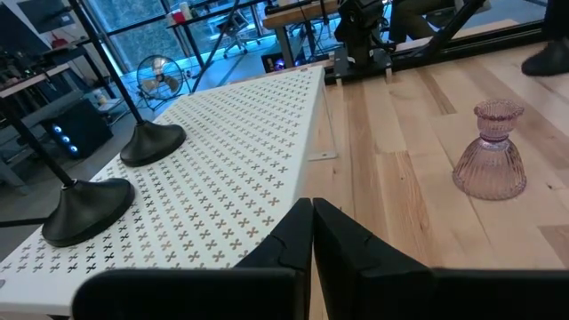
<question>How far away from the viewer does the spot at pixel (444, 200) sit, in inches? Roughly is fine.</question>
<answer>13 inches</answer>
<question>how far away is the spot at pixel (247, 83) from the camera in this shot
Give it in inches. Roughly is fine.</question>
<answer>16 inches</answer>
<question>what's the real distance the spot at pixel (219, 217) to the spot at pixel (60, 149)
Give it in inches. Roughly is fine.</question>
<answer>152 inches</answer>
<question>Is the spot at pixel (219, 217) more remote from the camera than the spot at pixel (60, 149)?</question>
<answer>no</answer>
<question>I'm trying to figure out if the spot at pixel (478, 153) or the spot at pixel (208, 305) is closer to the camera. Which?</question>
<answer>the spot at pixel (208, 305)</answer>
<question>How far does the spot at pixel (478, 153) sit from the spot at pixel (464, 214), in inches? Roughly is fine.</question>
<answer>3 inches</answer>
